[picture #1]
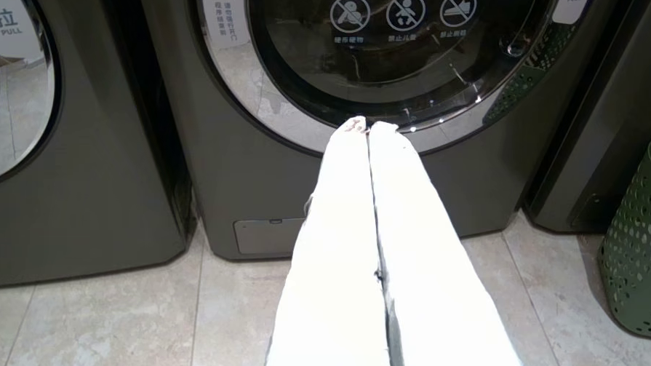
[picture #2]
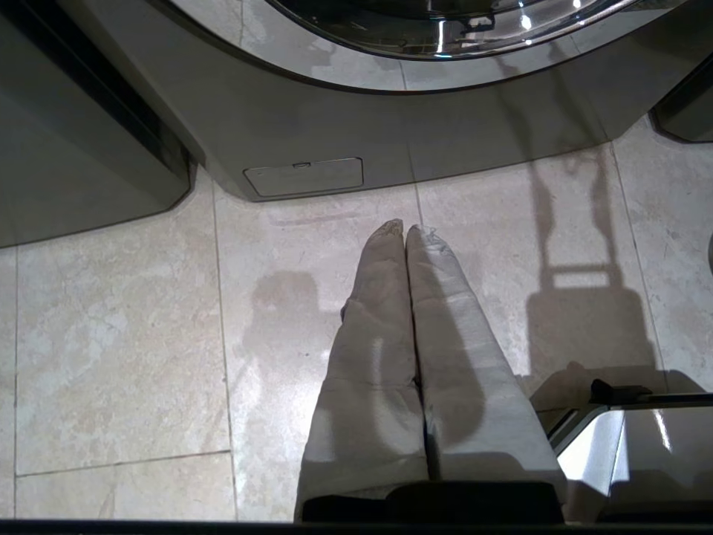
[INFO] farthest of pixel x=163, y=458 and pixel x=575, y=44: pixel x=163, y=458
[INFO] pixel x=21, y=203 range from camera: 25.7 inches
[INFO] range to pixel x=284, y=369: 29.8 inches
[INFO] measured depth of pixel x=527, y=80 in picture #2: 21.0 inches
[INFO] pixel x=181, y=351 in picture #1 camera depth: 35.0 inches
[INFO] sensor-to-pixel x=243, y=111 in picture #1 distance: 27.7 inches
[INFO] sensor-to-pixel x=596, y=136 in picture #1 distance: 33.9 inches
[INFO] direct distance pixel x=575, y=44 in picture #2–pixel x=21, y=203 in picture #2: 27.4 inches
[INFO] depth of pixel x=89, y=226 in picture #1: 34.1 inches
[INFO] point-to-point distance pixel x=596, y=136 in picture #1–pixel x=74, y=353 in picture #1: 40.9 inches
